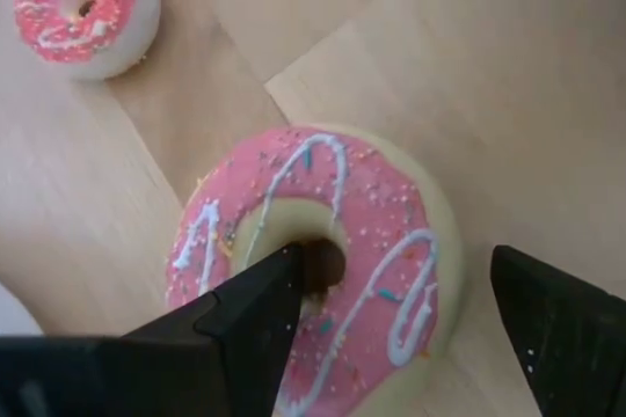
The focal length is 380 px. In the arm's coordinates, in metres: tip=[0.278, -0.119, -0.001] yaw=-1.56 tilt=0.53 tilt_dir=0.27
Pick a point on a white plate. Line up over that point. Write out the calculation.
White plate: at (13, 319)
Where the gripper would land: (401, 272)
Gap right in the image ≈ -0.128 m
Gap up in the image ≈ -0.016 m
Image right, in the arm's axes = (cos(yaw), sin(yaw)) = (cos(-1.56), sin(-1.56)) = (0.011, -1.000)
Image up, in the arm's axes = (-sin(yaw), cos(yaw)) = (1.000, 0.011)
Move = gap right × image right + gap up × image up = -0.128 × (0.011, -1.000) + (-0.016) × (1.000, 0.011) = (-0.017, 0.128) m
Target = tip + move = (0.278, -0.119) + (-0.017, 0.128) = (0.261, 0.009) m
Length of the move = √((-0.017)² + 0.128²) = 0.129 m
Already lined up (within 0.02 m)? 0.129 ≥ 0.02, so no
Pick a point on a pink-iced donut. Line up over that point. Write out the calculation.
Pink-iced donut: at (91, 35)
Where the gripper would land: (401, 272)
Gap right in the image ≈ -0.103 m
Gap up in the image ≈ 0.079 m
Image right, in the arm's axes = (cos(yaw), sin(yaw)) = (cos(-1.56), sin(-1.56)) = (0.011, -1.000)
Image up, in the arm's axes = (-sin(yaw), cos(yaw)) = (1.000, 0.011)
Move = gap right × image right + gap up × image up = -0.103 × (0.011, -1.000) + 0.079 × (1.000, 0.011) = (0.078, 0.104) m
Target = tip + move = (0.278, -0.119) + (0.078, 0.104) = (0.356, -0.015) m
Length of the move = √(0.078² + 0.104²) = 0.130 m
Already lined up (within 0.02 m)? 0.130 ≥ 0.02, so no
